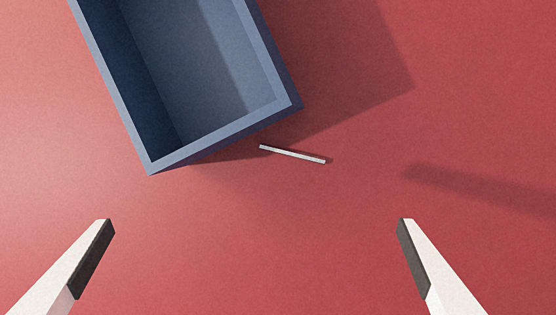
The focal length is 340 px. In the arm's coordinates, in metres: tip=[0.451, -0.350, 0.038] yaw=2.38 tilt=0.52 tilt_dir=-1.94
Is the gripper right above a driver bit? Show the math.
Driver bit: at (292, 153)
Going straight down, the gripper lands at: (289, 187)
Offset right in the image ~ 0.003 m
Offset up in the image ~ 0.020 m
Image right, in the arm's axes = (cos(yaw), sin(yaw)) = (cos(2.38), sin(2.38)) = (-0.724, 0.690)
Image up, in the arm's axes = (-sin(yaw), cos(yaw)) = (-0.690, -0.724)
Move = offset right * image right + offset up * image up = 0.003 * (-0.724, 0.690) + 0.020 * (-0.690, -0.724) = (-0.016, -0.012) m
Goal = tip + move = (0.451, -0.350) + (-0.016, -0.012) = (0.435, -0.362) m
Distance to move = sqrt((-0.016)**2 + (-0.012)**2) = 0.02000 m
Lined up (within 0.02 m)? 0.02000 >= 0.02, so no
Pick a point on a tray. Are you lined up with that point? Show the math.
Tray: at (187, 73)
Going straight down, the gripper lands at: (289, 187)
Offset right in the image ~ -0.061 m
Offset up in the image ~ 0.067 m
Image right, in the arm's axes = (cos(yaw), sin(yaw)) = (cos(2.38), sin(2.38)) = (-0.724, 0.690)
Image up, in the arm's axes = (-sin(yaw), cos(yaw)) = (-0.690, -0.724)
Move = offset right * image right + offset up * image up = -0.061 * (-0.724, 0.690) + 0.067 * (-0.690, -0.724) = (-0.002, -0.091) m
Goal = tip + move = (0.451, -0.350) + (-0.002, -0.091) = (0.449, -0.441) m
Distance to move = sqrt((-0.002)**2 + (-0.091)**2) = 0.091 m
Lined up (within 0.02 m)? 0.091 >= 0.02, so no
